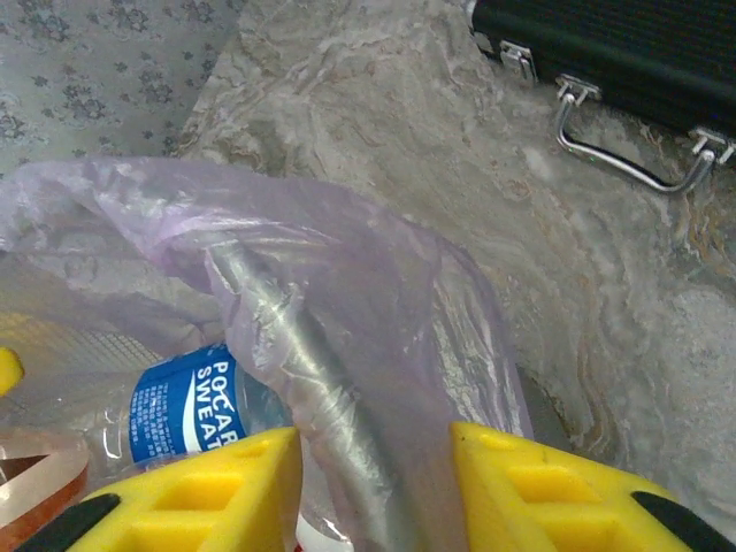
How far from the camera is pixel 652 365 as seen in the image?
288 mm

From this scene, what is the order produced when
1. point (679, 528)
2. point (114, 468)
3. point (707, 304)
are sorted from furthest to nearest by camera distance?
1. point (707, 304)
2. point (114, 468)
3. point (679, 528)

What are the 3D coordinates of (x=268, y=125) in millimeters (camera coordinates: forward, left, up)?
(501, 113, 169)

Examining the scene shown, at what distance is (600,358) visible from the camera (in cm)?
30.3

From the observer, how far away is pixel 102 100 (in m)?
0.536

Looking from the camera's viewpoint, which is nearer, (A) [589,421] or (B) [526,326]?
(A) [589,421]

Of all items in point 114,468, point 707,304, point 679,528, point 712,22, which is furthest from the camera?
point 707,304

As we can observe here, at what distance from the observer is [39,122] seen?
50.1cm

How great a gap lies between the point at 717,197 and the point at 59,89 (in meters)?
0.632

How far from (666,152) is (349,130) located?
10.63 inches

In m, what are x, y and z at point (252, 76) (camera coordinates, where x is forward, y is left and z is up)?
(0.530, 0.139, 0.237)

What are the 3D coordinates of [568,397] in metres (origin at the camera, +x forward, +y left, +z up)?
(0.308, -0.137, -0.083)

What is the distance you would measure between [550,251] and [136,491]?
0.319m

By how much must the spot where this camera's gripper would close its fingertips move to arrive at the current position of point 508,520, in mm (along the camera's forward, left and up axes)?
(-35, -17, 4)

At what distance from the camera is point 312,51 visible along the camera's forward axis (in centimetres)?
48.9

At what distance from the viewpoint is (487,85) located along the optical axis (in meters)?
0.380

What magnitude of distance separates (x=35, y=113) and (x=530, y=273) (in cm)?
54.7

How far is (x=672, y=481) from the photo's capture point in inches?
10.72

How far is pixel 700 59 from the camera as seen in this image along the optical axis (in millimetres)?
249

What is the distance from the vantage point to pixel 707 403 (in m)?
0.271

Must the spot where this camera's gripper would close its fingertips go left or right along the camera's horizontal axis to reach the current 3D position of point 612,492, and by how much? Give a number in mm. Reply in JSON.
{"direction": "right", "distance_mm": 33}

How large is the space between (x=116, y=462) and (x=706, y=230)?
1.203 ft

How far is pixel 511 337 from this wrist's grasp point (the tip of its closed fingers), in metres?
0.263

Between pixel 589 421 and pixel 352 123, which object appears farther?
pixel 352 123

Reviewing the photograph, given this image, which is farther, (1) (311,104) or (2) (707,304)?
(1) (311,104)

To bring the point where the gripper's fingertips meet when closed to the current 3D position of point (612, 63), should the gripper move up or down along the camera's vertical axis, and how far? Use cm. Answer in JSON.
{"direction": "up", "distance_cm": 16.8}

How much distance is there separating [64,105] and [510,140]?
49.4 centimetres
